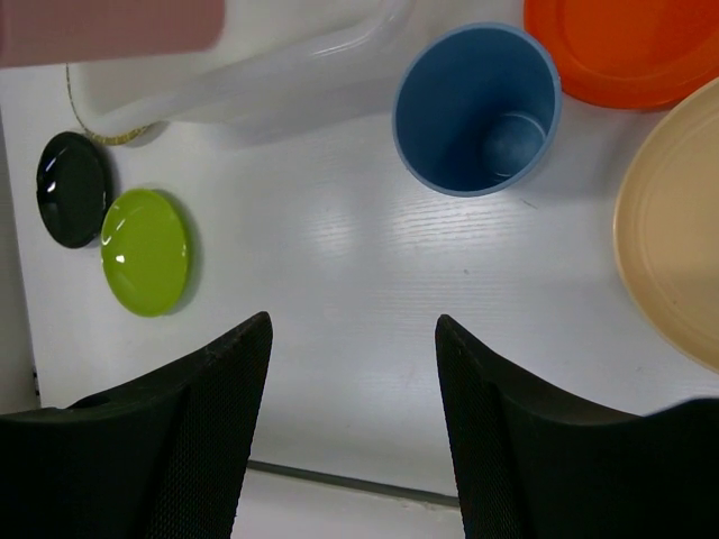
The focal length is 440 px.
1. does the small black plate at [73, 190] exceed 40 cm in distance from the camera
Yes
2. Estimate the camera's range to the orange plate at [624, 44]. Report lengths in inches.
Somewhere near 11.5 in.
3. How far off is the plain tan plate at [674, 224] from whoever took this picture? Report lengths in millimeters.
The plain tan plate at [674, 224] sits about 290 mm away.
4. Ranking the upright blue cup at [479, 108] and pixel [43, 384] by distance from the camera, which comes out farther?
pixel [43, 384]
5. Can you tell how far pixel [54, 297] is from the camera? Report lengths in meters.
Depth: 0.636 m.
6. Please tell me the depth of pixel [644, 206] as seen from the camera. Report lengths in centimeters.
About 29.3 cm from the camera.
